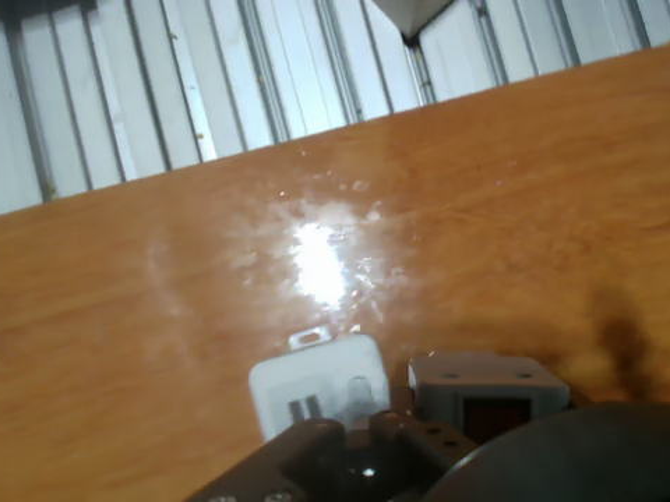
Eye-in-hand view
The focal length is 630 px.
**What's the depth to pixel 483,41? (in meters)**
Maybe 0.38 meters.

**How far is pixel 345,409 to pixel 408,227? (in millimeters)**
roughly 110 millimeters

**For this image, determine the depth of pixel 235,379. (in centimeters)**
Estimated at 36 centimeters.

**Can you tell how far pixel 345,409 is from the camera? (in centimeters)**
Approximately 33 centimeters.

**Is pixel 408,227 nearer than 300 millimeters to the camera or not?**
No

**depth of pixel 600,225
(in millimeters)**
The camera is 363 millimeters from pixel 600,225.

